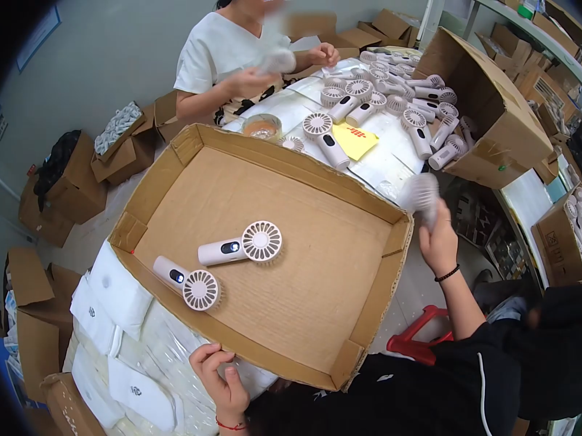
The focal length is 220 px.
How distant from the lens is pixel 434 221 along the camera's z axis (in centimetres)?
33.8

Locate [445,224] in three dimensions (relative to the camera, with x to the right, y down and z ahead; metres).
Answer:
(0.275, 0.008, 0.329)

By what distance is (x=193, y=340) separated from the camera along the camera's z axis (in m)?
0.315

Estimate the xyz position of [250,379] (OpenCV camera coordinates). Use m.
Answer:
(-0.072, 0.258, 0.289)

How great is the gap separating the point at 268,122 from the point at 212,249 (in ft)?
0.957

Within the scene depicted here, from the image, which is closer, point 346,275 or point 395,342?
point 346,275

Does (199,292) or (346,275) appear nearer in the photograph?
(199,292)

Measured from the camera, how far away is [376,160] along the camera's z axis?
17.27 inches

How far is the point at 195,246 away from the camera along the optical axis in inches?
14.77

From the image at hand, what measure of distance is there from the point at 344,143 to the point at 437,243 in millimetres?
272

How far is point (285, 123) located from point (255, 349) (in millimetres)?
459

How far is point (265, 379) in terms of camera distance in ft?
0.949

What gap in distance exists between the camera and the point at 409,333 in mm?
835

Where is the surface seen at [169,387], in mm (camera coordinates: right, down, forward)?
(-231, 298, 270)

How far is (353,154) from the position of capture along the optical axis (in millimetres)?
427

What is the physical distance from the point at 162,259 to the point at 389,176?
0.458 meters

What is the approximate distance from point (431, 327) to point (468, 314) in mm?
761

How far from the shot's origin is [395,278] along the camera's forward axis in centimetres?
27.6

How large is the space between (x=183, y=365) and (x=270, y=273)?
238 mm

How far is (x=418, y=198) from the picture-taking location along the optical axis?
0.323 metres
